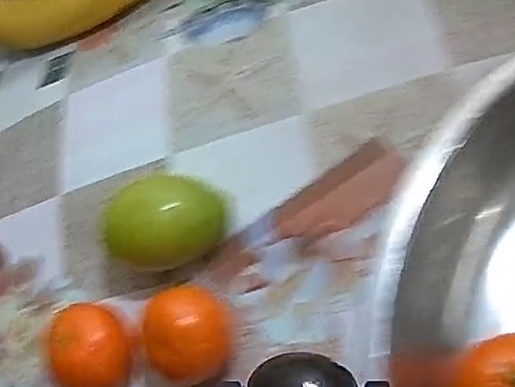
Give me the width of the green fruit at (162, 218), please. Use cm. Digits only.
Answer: 5.1
